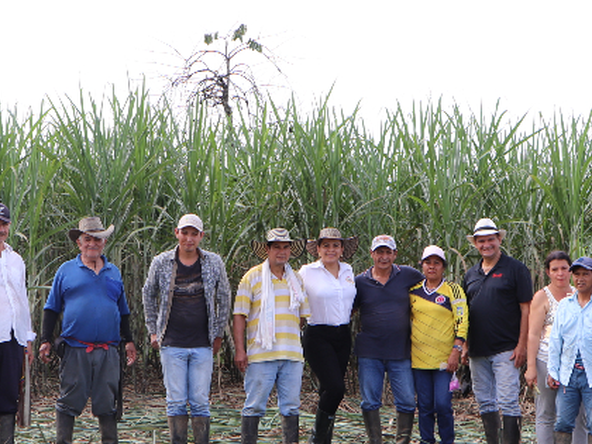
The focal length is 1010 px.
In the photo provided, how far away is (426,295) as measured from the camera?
6.07 m

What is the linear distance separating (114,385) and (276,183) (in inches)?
114

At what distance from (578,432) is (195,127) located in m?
4.28

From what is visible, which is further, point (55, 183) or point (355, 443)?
point (55, 183)

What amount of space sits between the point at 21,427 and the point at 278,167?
2987mm

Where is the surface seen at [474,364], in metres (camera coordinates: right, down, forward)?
(1.07, 0.86, 6.09)

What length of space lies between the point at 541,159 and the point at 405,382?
3.06 meters

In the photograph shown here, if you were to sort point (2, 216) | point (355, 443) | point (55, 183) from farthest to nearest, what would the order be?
point (55, 183) > point (355, 443) > point (2, 216)

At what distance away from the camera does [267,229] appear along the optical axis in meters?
8.36

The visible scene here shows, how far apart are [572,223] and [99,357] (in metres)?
3.79

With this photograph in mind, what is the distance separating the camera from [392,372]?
608 cm

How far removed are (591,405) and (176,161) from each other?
13.7ft

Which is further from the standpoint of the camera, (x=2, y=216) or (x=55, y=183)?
(x=55, y=183)

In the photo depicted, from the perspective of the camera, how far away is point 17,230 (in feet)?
24.5

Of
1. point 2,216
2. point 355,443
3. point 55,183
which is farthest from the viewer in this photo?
point 55,183

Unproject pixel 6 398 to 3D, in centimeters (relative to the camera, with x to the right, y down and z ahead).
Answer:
(-162, 98, 551)

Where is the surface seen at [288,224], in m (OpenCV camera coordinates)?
(-0.07, 0.03, 8.36)

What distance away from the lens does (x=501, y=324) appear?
234 inches

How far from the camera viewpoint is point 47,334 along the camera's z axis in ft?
19.2

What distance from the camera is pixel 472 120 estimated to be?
28.2 ft

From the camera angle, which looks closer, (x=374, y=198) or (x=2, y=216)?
(x=2, y=216)

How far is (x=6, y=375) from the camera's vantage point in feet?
18.1

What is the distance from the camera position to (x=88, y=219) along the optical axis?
5.97 metres
